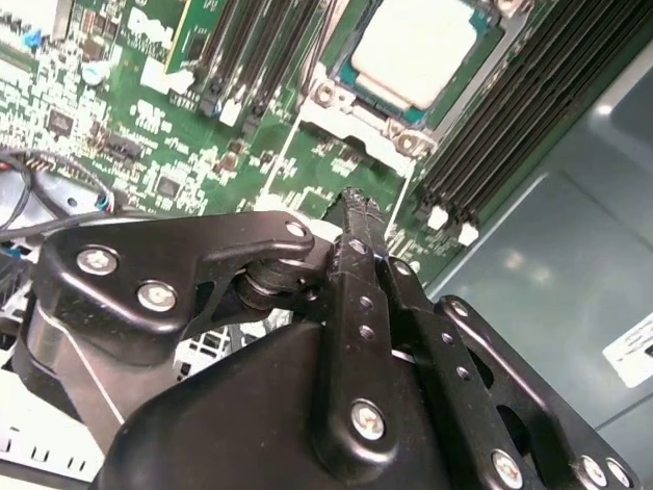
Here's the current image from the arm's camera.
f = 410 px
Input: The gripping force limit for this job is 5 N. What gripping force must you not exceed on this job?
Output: You must not exceed 5 N.
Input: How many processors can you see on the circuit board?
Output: Just one.
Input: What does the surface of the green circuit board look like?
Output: It is densely dotted with small components and pale markings.
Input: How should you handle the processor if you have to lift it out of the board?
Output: Hold it gently by its edges and keep it level, without touching the contacts underneath.
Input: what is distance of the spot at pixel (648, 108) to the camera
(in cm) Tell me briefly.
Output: Estimated at 17.4 cm.
